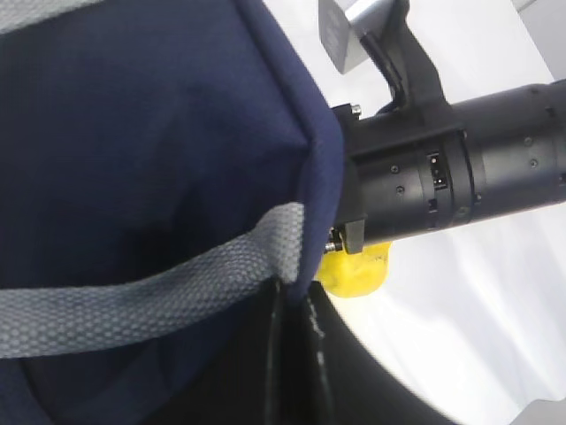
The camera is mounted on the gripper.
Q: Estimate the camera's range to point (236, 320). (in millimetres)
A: Close to 128 millimetres.
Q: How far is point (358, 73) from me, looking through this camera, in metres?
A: Point (358, 73) sits about 0.500 metres away.
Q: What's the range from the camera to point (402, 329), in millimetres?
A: The camera is 411 millimetres from point (402, 329).
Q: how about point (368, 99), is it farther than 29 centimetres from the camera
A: Yes
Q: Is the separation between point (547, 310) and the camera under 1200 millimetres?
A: Yes
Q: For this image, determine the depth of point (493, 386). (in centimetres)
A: Point (493, 386) sits about 44.4 centimetres away.
